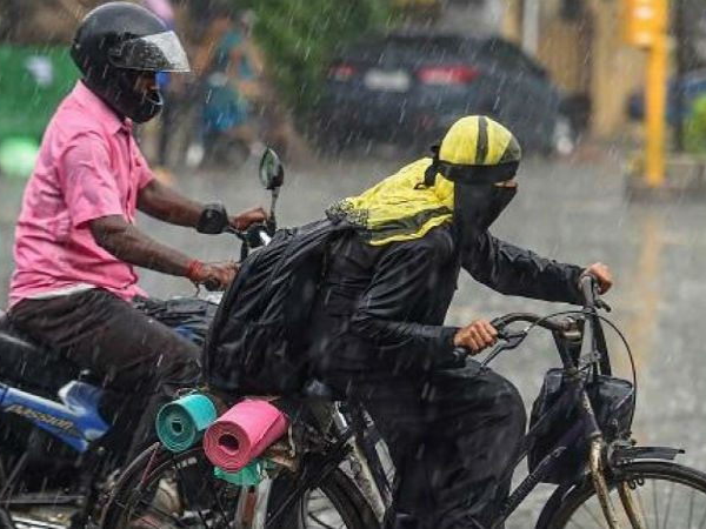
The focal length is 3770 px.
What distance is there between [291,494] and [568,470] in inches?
29.7

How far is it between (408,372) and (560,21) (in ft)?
171

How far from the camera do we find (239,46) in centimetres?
4105

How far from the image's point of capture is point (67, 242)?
1048cm

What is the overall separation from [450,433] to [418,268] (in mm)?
547

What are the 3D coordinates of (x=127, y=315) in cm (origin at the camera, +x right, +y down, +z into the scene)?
(-62, 14, 1034)

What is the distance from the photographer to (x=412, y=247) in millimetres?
8617

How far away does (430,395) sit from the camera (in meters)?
9.00

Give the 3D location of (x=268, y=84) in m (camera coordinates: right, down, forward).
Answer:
(-0.99, -2.12, 44.18)

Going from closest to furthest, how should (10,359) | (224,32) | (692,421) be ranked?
(10,359) < (692,421) < (224,32)

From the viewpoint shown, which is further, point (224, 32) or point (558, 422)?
point (224, 32)

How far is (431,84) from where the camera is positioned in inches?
1676

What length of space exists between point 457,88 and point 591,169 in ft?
7.24

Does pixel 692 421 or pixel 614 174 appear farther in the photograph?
pixel 614 174

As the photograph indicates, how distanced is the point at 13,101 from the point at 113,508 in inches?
1170

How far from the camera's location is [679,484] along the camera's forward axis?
895 cm

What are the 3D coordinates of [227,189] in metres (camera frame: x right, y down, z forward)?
(-1.17, -0.70, 35.16)

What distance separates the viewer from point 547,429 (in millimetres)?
9041

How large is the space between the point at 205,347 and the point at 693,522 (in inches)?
50.1

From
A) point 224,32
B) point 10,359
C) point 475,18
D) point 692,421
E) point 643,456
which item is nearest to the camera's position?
point 643,456

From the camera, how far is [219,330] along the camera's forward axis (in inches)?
362

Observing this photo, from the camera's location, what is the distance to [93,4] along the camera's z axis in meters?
45.2

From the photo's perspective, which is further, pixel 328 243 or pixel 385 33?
pixel 385 33
